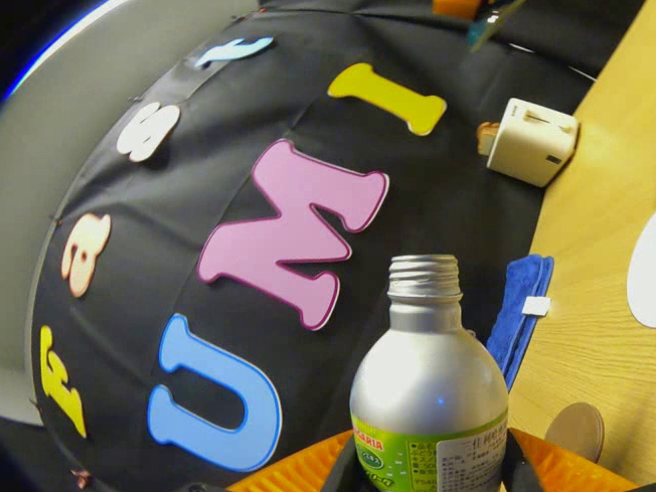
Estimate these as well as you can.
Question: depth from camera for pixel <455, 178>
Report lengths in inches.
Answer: 25.0 inches or so.

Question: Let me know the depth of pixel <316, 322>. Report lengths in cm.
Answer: It's 58.7 centimetres away.

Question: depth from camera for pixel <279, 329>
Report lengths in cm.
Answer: I'd say 59.5 centimetres.

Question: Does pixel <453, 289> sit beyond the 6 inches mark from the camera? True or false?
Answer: False

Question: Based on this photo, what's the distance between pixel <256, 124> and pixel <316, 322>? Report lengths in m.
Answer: 0.544 metres or so.

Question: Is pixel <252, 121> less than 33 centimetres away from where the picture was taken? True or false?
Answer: False

